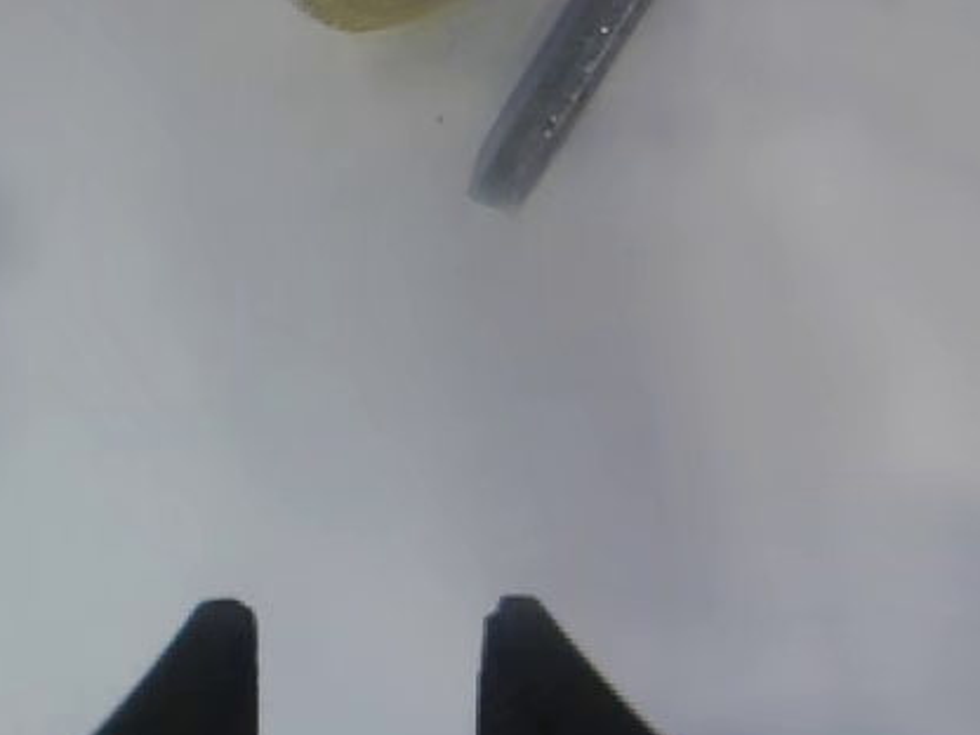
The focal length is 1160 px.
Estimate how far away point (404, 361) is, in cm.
31.8
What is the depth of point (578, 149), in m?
0.327
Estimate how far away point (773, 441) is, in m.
0.344
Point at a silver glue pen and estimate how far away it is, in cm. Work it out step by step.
Position in the image: (580, 48)
Edge pixels: (571, 1), (630, 37)
Size in pixels = √((630 - 571)² + (37 - 1)²) = 69 px
True size ≈ 1.9 cm
Distance = focal length · true size / size in pixels = 1160 · 1.9 / 69 = 31.9 cm
